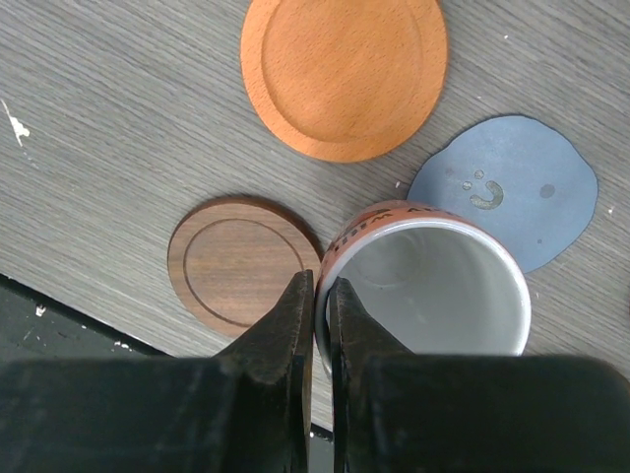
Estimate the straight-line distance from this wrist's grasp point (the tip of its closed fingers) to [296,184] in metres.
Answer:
0.081

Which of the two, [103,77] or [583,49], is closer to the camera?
[583,49]

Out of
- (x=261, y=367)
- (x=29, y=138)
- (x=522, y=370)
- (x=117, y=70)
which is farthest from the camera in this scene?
(x=29, y=138)

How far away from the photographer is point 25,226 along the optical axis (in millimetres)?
251

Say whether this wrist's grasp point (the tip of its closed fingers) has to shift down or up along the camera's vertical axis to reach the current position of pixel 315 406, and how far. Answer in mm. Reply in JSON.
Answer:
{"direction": "down", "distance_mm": 96}

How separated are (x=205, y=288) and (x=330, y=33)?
14.9 cm

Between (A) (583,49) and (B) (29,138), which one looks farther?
(B) (29,138)

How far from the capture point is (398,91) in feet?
0.610

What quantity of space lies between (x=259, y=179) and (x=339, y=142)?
0.047 metres

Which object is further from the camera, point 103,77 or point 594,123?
point 103,77

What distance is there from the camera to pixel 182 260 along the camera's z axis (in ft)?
0.781

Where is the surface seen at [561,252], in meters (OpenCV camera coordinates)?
(0.126, 0.008, 0.212)

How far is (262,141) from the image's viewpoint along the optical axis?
21.0 cm

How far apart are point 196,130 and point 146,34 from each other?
0.047 metres

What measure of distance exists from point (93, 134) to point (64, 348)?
0.501 feet

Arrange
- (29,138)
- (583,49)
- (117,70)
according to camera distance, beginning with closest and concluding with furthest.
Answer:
1. (583,49)
2. (117,70)
3. (29,138)

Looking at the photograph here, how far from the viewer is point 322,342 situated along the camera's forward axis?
0.401 feet

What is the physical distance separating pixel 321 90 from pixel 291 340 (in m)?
0.134

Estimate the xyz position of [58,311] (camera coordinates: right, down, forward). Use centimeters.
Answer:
(-16.4, 4.8, 27.6)

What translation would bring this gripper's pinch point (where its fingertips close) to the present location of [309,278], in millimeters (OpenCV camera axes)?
(-4, -3, -8)

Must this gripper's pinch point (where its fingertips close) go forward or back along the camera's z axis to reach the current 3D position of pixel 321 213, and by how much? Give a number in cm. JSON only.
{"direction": "forward", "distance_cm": 7.3}

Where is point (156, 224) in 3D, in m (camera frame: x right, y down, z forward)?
(-0.088, -0.007, 0.238)

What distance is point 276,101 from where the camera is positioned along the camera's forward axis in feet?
0.640

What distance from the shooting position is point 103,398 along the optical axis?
1.29 inches

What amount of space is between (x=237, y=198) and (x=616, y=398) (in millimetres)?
204

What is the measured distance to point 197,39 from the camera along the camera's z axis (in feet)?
0.637

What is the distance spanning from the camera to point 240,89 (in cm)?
20.1
